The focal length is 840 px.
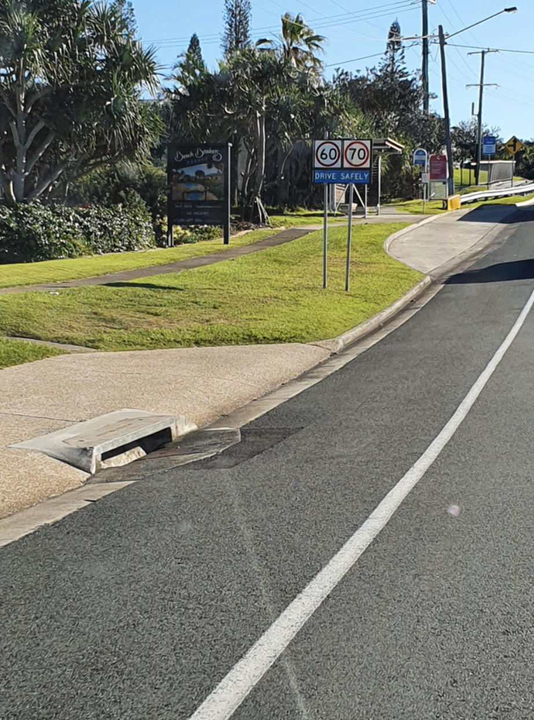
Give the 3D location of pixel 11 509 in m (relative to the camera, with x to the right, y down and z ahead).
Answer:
(-1.79, 1.05, 5.88)

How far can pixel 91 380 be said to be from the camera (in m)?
9.68

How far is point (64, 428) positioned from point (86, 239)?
16744mm

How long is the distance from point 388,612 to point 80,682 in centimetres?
151

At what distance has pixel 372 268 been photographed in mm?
21474

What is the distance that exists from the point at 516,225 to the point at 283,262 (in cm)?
1441

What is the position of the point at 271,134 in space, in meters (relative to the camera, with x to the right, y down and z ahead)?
(0.22, -10.16, 37.76)

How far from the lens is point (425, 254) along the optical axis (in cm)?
2565

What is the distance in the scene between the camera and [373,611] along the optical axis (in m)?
4.13

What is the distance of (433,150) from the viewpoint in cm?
6792

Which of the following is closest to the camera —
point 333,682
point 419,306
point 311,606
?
point 333,682

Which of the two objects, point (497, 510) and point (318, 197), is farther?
point (318, 197)

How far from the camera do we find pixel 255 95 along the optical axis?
30.9 m

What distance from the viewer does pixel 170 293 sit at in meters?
16.1

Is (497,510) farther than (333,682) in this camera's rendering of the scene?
Yes

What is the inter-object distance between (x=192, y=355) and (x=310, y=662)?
26.4 ft

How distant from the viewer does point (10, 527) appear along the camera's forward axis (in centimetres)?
555

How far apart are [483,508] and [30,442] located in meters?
3.83

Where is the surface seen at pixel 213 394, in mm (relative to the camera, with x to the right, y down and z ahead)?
(-592, 387, 9296)

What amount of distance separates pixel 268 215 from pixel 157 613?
34944 millimetres

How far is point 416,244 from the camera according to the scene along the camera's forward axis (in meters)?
27.7

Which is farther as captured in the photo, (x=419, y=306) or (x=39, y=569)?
(x=419, y=306)

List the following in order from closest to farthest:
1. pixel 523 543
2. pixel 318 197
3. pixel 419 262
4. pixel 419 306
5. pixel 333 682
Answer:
pixel 333 682 < pixel 523 543 < pixel 419 306 < pixel 419 262 < pixel 318 197
